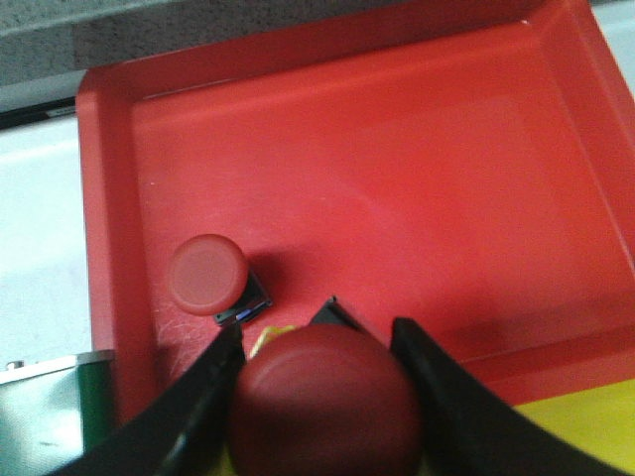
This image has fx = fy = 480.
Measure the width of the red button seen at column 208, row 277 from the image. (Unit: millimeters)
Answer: 35 millimeters
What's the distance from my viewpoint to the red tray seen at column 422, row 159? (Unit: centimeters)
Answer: 30.7 centimeters
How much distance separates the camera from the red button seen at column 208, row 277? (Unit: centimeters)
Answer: 21.9 centimeters
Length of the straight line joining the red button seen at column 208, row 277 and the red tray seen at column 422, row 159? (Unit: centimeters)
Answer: 15.9 centimeters
